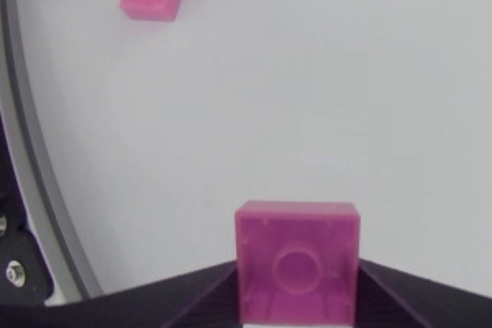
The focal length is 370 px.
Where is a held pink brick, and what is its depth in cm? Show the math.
Pixel: (296, 258)
Opposite edges: (237, 262), (358, 265)
Size in pixels = √((358 − 237)² + (265 − 262)²) = 121 px
Real size ≈ 3.1 cm
Depth = focal length × real size / size in pixels = 370 × 3.1 / 121 = 9.5 cm
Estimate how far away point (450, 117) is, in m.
0.195
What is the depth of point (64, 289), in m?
0.163
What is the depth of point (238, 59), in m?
0.202
